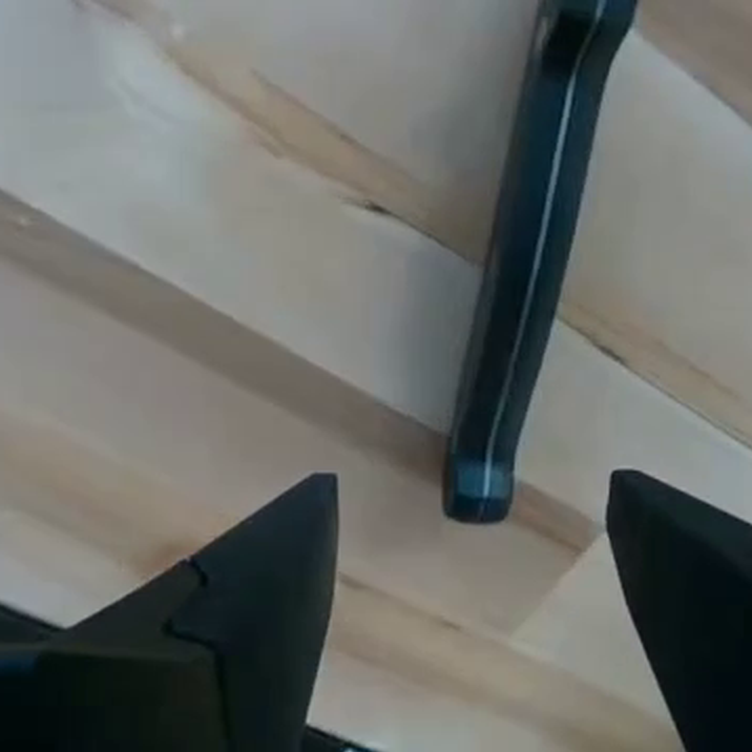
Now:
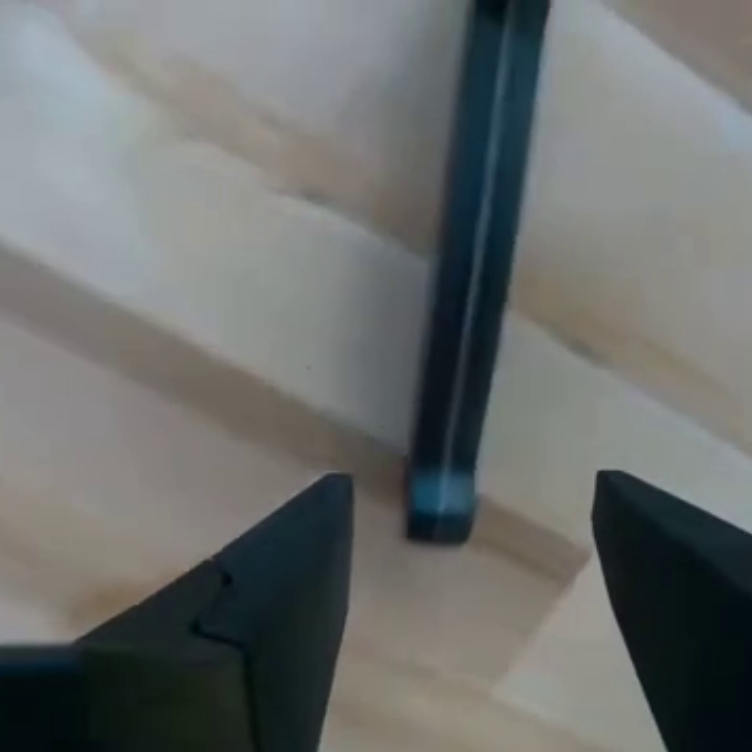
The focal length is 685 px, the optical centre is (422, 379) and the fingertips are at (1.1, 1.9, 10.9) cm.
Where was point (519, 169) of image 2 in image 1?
[580, 180]
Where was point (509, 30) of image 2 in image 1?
[577, 65]
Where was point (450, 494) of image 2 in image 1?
[497, 482]
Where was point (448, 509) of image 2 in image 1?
[494, 495]
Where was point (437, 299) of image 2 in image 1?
[491, 300]
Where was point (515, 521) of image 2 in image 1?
[544, 500]
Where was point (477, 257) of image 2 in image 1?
[537, 260]
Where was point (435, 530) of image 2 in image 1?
[480, 510]
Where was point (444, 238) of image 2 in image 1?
[496, 247]
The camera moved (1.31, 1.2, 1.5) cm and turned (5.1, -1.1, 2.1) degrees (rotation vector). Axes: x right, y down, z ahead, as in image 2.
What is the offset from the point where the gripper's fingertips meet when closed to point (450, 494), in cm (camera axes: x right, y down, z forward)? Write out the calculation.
In image 1: (497, 482)
Lens distortion: small
Corrected for the turn = (497, 482) rotated by (-5.1, 1.1, -2.1) degrees = (517, 543)
Shift in x = 517 − 450 = 67 px
Pixels from centre = 517 − 422 = 95 px
Depth = (focal length × move right − pixels from centre × move ahead) / shift = (685 × 1.31 − 95 × 1.5) / 67 = (897.35 − 142.5) / 67 = 754.85 / 67 = 11.3 cm
Right of the camera = (x − centre x) × depth / focal length = (450 − 422) × 11.3 / 685 = 0.5 cm
Down from the camera = (y − centre y) × depth / focal length = (494 − 379) × 11.3 / 685 = 1.9 cm
Offset = (right, down, depth) − fingertips = (0.5, 1.9, 11.3) − (1.1, 1.9, 10.9) = (-0.6, 0.0, 0.4) cm
Would closing now pinch that exact spot? yes
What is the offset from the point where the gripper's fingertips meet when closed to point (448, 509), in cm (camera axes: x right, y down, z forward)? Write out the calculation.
In image 1: (494, 495)
Lens distortion: small
Corrected for the turn = (494, 495) rotated by (-5.1, 1.1, -2.1) degrees = (514, 556)
Shift in x = 514 − 448 = 66 px
Pixels from centre = 514 − 422 = 92 px
Depth = (focal length × move right − pixels from centre × move ahead) / shift = (685 × 1.31 − 92 × 1.5) / 66 = (897.35 − 138) / 66 = 759.35 / 66 = 11.5 cm
Right of the camera = (x − centre x) × depth / focal length = (448 − 422) × 11.5 / 685 = 0.4 cm
Down from the camera = (y − centre y) × depth / focal length = (509 − 379) × 11.5 / 685 = 2.2 cm
Offset = (right, down, depth) − fingertips = (0.4, 2.2, 11.5) − (1.1, 1.9, 10.9) = (-0.7, 0.3, 0.6) cm
Would closing now pinch that exact spot? yes
